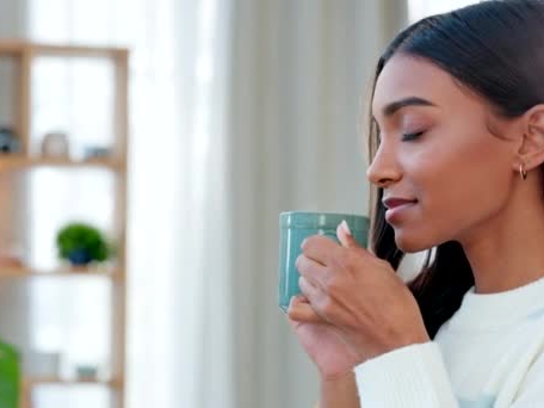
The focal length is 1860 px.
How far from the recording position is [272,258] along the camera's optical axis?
6.75 meters

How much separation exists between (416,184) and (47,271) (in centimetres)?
477

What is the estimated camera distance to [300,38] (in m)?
6.72

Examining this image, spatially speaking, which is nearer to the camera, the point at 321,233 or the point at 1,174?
the point at 321,233

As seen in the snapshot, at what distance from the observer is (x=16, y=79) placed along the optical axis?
6677 mm

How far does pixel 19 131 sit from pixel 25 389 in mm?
906

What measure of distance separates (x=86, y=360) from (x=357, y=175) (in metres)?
1.17

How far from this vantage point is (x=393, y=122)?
142cm

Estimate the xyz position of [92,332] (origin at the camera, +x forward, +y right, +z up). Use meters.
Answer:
(6.63, -0.64, -0.46)

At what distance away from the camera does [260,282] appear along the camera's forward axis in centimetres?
675

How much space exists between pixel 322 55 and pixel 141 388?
1363 mm

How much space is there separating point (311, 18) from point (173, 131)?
0.65 m

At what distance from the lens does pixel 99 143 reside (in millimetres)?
6702

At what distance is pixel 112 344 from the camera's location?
6320 millimetres

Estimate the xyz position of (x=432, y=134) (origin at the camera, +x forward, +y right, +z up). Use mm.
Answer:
(1392, 120, 52)

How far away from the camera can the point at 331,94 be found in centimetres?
671

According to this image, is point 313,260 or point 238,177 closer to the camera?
point 313,260

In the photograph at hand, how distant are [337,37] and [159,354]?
1.31 meters

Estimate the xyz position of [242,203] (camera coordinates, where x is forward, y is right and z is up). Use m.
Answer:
(6.71, -0.11, 0.00)

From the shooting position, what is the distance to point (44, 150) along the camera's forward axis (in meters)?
6.26

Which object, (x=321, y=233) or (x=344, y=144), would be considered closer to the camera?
(x=321, y=233)
